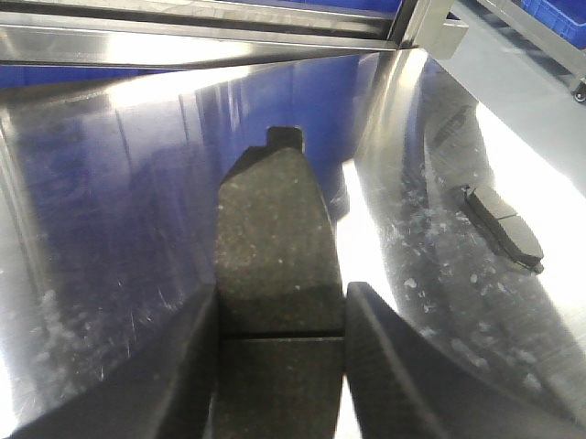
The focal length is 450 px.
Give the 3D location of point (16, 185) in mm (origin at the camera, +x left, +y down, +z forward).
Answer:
(236, -12, 407)

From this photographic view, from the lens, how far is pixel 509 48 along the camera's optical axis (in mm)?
2329

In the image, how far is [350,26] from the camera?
27.61 inches

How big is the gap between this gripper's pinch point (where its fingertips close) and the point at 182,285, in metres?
0.26

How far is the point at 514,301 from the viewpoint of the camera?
41.7 cm

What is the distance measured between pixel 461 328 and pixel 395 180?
0.577 ft

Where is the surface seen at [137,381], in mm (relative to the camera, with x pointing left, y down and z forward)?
(23, 29, 72)

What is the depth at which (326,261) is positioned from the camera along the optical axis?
115mm

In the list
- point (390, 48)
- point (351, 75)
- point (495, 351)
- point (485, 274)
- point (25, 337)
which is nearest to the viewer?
point (25, 337)

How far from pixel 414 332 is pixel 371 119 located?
0.51 metres

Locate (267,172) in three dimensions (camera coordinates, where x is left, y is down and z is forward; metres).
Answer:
(0.004, -0.007, 0.116)

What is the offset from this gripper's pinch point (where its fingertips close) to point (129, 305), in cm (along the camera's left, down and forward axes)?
(11.6, 5.1, 22.7)

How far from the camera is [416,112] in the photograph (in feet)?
1.97

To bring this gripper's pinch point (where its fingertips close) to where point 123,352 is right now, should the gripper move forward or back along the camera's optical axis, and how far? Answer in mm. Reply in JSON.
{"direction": "forward", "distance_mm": 203}

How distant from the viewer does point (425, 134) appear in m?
0.57

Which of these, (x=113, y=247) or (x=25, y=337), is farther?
(x=113, y=247)

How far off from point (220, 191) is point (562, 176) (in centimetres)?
56.7

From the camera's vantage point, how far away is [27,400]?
11.56 inches

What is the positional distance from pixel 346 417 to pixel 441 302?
5.72 inches

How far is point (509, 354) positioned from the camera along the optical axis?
0.38 m

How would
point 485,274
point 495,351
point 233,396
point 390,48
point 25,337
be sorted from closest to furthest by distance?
point 233,396, point 25,337, point 495,351, point 485,274, point 390,48

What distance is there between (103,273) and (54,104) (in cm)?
22.7

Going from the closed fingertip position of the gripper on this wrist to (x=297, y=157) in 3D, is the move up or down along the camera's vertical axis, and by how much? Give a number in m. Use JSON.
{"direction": "up", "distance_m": 0.041}

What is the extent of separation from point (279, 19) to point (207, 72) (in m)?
0.14

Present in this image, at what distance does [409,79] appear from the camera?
2.150 ft

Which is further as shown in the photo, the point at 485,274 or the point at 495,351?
the point at 485,274

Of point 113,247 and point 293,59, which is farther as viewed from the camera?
point 293,59
